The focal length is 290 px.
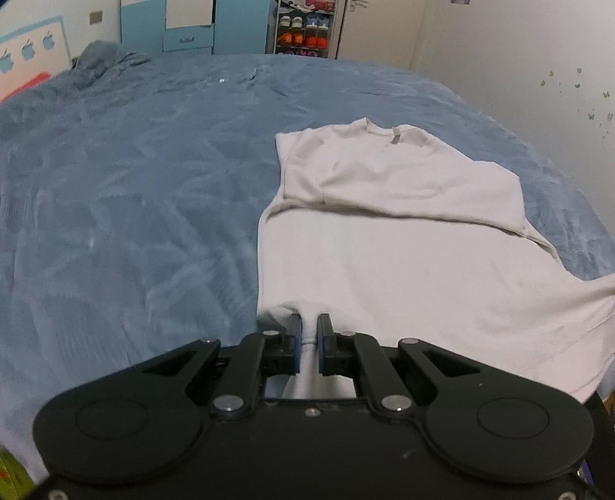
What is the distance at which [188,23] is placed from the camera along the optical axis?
1423 mm

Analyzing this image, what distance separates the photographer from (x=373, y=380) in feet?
0.230

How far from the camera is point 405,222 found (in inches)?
15.02

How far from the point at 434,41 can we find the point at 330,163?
2.607 meters

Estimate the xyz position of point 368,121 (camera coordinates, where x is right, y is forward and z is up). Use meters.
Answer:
(0.112, 0.561, 0.276)

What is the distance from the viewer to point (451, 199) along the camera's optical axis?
42.8 cm

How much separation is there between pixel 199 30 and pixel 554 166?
2229 mm

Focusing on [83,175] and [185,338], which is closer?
[185,338]

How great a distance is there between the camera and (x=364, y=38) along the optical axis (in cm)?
211.6

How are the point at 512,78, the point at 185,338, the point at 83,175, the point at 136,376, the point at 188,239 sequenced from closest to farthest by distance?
1. the point at 136,376
2. the point at 185,338
3. the point at 188,239
4. the point at 83,175
5. the point at 512,78

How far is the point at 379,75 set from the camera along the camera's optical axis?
38.78 inches

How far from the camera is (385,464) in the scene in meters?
0.042

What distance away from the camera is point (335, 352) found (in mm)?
101

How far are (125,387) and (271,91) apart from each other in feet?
2.700

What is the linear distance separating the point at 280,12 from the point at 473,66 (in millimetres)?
1605

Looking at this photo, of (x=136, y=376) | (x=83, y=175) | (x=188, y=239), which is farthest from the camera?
(x=83, y=175)

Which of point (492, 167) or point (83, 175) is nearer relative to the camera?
point (83, 175)

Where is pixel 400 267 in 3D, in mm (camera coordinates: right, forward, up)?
(97, 322, -19)

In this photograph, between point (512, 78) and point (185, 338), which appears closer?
point (185, 338)

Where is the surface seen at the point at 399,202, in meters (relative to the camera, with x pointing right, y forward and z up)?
(0.121, 0.404, 0.072)

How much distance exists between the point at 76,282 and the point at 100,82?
103.1 centimetres

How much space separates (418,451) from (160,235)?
1.157 ft

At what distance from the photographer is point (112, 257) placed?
0.915 ft
